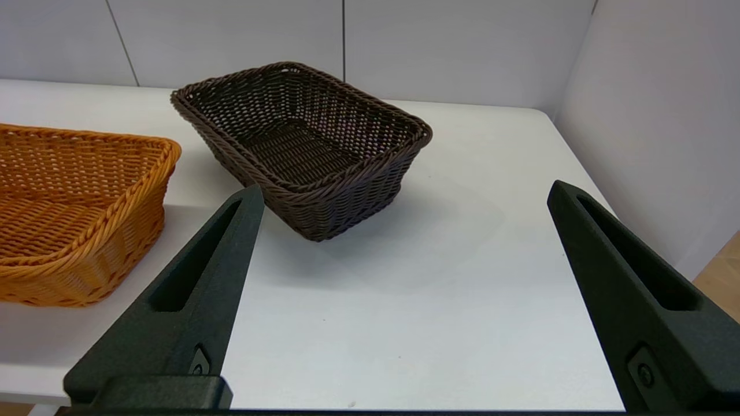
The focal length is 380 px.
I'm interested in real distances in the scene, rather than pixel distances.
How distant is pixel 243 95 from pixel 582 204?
0.533 metres

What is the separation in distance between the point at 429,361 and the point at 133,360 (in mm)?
298

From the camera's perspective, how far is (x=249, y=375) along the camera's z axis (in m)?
0.309

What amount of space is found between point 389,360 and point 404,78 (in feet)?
1.802

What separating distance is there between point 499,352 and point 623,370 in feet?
0.891

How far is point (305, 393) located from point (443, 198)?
12.24 inches

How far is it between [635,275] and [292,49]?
700 millimetres

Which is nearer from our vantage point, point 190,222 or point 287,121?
point 190,222

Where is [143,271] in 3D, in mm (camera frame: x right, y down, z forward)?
(-210, 55, 396)

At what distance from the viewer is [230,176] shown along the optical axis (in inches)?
20.72

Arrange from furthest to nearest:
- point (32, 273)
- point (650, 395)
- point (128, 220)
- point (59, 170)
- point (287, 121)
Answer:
point (287, 121) > point (59, 170) > point (128, 220) > point (32, 273) > point (650, 395)

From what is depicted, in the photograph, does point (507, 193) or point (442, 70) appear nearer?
point (507, 193)

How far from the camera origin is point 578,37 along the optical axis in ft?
2.050

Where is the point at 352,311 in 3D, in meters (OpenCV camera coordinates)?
(0.014, 0.087, 0.361)

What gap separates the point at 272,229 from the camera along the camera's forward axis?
0.443m

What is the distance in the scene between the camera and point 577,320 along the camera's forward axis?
1.164 feet

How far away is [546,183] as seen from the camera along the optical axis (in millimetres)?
536

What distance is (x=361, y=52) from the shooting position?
0.675 meters

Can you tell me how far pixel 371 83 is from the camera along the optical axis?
0.711 meters

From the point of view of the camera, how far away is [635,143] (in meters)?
0.496

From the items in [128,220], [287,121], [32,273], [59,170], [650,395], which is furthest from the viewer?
[287,121]

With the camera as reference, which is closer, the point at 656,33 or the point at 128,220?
the point at 128,220

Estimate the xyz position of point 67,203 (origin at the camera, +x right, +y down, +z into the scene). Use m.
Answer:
(-0.352, -0.023, 0.466)
